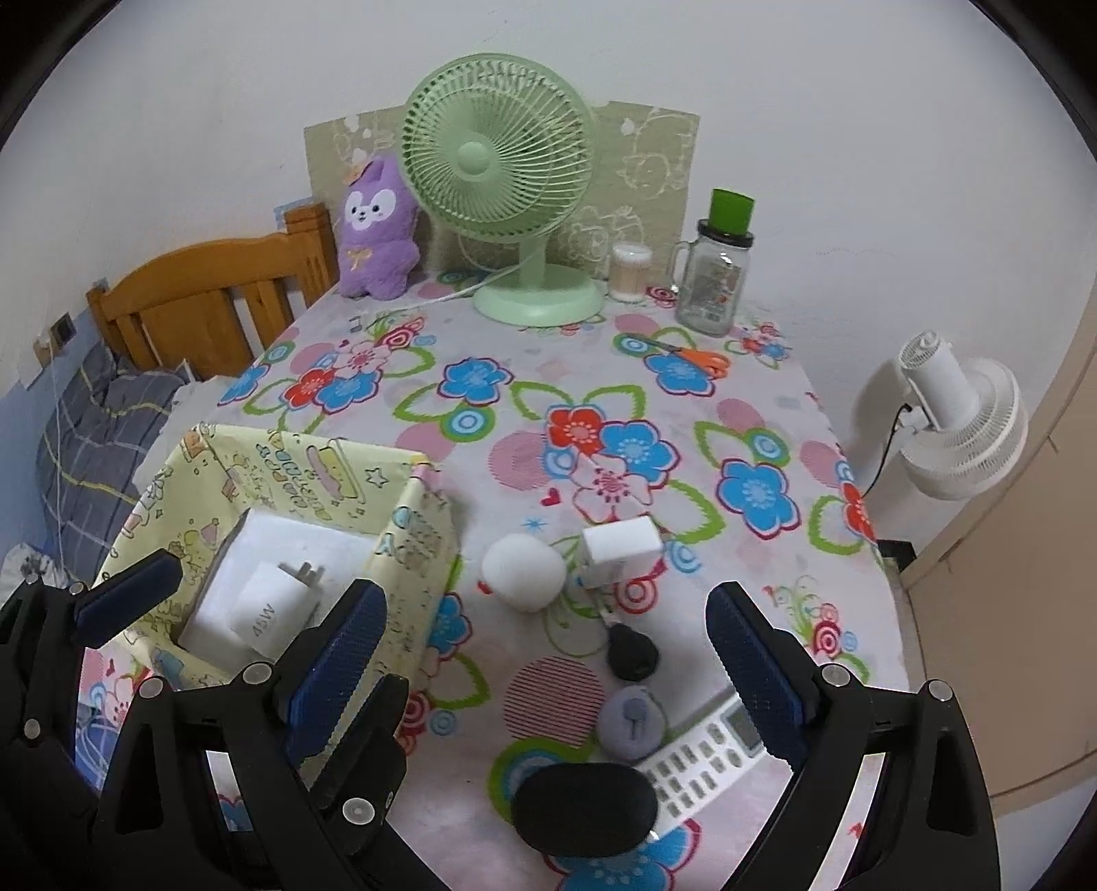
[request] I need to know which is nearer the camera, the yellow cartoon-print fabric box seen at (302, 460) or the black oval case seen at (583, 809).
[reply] black oval case
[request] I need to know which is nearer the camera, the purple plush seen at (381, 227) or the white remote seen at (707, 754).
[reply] white remote
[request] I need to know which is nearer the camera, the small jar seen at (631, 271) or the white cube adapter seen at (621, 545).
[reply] white cube adapter
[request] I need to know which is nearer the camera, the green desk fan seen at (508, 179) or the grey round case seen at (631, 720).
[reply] grey round case
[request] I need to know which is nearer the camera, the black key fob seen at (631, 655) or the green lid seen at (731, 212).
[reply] black key fob
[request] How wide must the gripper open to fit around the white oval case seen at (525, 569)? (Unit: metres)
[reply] 0.053
